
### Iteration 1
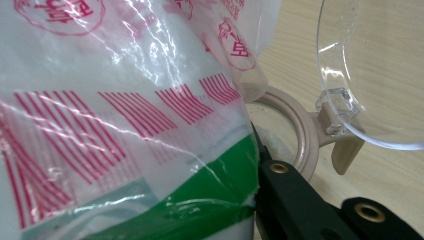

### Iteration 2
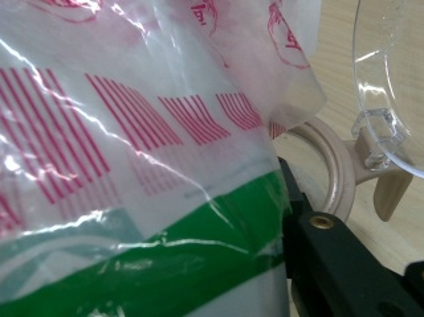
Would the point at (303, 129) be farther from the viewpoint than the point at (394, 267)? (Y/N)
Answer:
N.
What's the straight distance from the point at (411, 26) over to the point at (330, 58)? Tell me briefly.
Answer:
Around 95 millimetres, point to point.
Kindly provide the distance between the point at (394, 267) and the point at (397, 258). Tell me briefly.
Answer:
About 7 millimetres apart.
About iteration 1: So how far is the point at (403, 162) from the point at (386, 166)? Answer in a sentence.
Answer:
It's about 14 millimetres.
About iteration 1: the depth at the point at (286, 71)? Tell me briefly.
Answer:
Around 261 millimetres.
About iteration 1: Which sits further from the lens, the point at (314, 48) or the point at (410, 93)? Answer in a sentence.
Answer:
I think the point at (314, 48).
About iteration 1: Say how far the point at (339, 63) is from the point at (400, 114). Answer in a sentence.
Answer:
The distance is about 154 millimetres.
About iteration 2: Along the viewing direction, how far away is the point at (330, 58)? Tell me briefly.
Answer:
280 millimetres.
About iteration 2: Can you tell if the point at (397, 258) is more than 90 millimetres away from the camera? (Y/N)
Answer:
Y.
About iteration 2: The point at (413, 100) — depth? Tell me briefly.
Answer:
230 millimetres.
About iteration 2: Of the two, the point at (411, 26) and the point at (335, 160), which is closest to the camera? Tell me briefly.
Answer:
The point at (335, 160).
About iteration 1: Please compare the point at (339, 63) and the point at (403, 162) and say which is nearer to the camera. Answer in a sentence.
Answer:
The point at (339, 63) is closest.
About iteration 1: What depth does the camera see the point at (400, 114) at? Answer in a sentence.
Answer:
The camera is 202 millimetres from the point at (400, 114).
